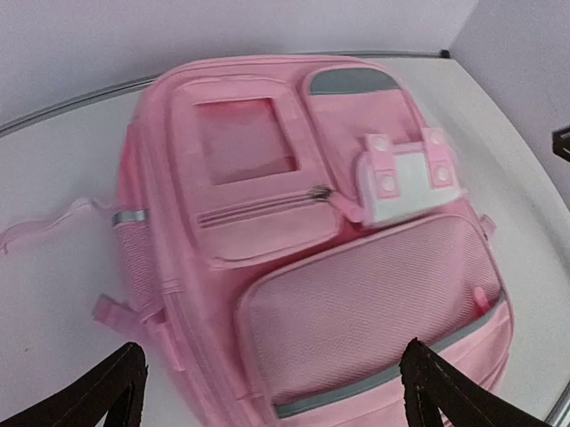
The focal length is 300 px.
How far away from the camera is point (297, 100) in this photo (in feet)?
0.837

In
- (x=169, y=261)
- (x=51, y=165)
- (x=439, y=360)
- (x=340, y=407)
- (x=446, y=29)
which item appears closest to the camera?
(x=439, y=360)

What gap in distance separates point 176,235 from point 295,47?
0.452 metres

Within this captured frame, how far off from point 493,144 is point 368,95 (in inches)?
15.91

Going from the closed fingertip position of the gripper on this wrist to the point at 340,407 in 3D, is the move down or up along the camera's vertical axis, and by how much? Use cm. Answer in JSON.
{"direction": "down", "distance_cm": 7.2}

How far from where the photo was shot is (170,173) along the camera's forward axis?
210 millimetres

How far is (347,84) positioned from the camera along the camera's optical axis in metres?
0.272

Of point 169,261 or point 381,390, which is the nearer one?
point 381,390

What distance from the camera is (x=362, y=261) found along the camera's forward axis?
0.207 m

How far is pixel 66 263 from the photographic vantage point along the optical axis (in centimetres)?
26.4

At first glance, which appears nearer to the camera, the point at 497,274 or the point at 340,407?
the point at 340,407

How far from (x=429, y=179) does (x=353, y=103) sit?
9.8 cm

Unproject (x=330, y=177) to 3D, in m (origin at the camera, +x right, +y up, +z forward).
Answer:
(0.041, 0.024, 0.232)

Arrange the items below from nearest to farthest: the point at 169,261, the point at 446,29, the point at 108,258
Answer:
the point at 169,261 < the point at 108,258 < the point at 446,29

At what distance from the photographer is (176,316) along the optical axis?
0.606 ft

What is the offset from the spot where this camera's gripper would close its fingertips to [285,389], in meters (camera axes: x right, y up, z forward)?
(0.005, -0.060, 0.071)

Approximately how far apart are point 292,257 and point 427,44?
712 millimetres

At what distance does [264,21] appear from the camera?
43.2 cm

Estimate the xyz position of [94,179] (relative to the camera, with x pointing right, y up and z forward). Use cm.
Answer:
(-21.8, 3.4, 31.6)

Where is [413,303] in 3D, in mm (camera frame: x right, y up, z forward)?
(99, -70, 199)

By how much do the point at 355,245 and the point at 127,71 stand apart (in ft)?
1.394

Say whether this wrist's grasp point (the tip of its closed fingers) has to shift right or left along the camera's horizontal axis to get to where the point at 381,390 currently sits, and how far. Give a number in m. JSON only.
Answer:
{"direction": "right", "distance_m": 0.066}

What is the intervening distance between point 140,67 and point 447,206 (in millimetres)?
460

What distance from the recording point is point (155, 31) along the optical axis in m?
0.368

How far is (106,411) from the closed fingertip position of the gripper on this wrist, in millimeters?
58

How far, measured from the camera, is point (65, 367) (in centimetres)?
21.6

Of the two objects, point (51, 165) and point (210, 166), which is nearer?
point (210, 166)
